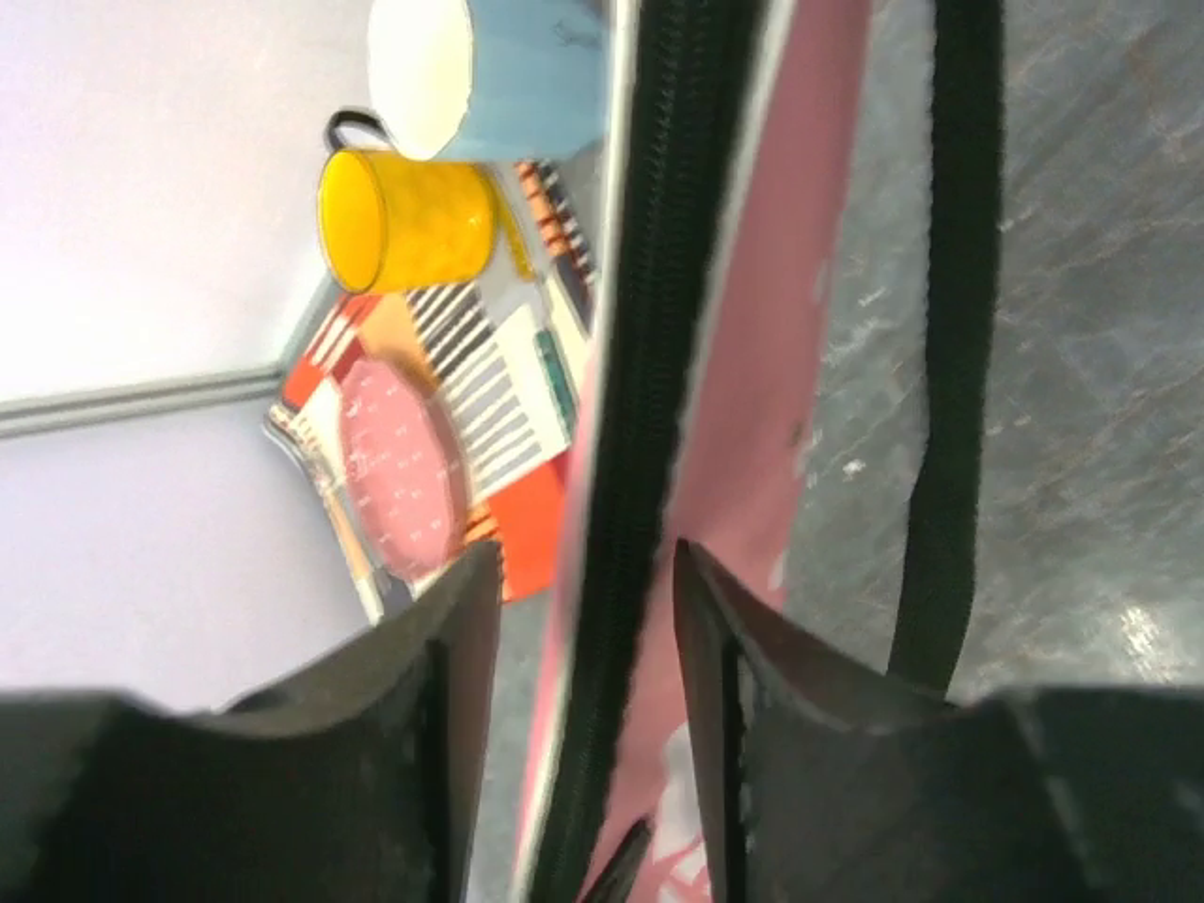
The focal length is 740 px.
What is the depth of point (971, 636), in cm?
31.2
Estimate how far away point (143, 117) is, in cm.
47.8
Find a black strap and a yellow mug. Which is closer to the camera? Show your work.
Black strap: at (937, 610), depth ~ 31.8 cm
Yellow mug: at (403, 224), depth ~ 43.3 cm
Depths: 31.8 < 43.3
Closer to the camera: black strap
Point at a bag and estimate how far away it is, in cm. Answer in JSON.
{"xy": [734, 95], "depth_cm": 10.2}
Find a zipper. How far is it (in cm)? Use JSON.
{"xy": [697, 47], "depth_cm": 9.8}
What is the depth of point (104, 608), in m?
0.721
